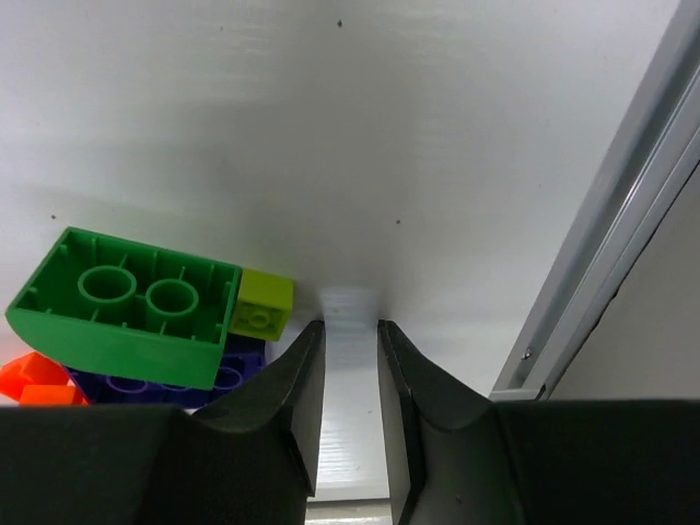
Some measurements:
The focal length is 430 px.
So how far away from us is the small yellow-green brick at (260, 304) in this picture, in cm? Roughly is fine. 12 centimeters
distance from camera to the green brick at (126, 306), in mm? 108 millimeters
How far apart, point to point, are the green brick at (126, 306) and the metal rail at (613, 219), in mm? 153 millimeters
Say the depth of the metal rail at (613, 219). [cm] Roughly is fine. 15 centimeters
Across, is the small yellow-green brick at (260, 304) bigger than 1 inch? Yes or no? No
